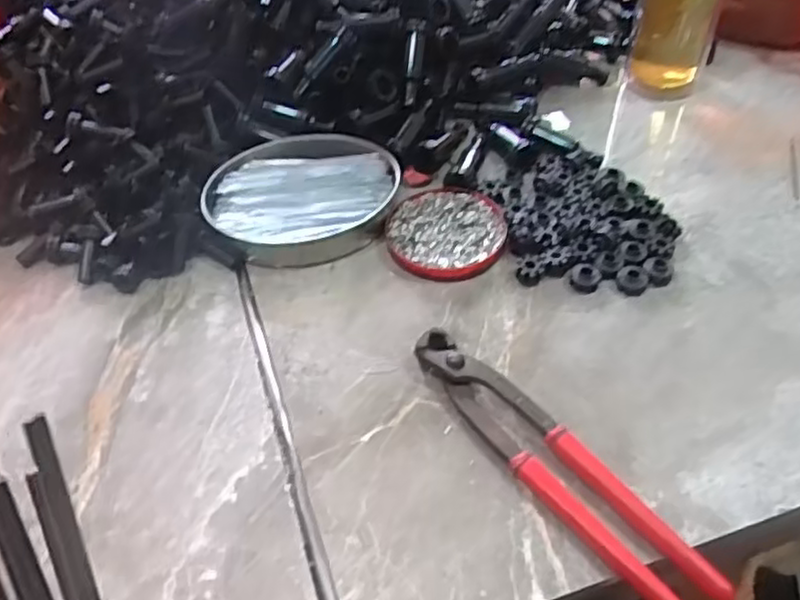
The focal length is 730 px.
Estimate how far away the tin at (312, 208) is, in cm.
52.5
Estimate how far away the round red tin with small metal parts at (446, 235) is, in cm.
50.3
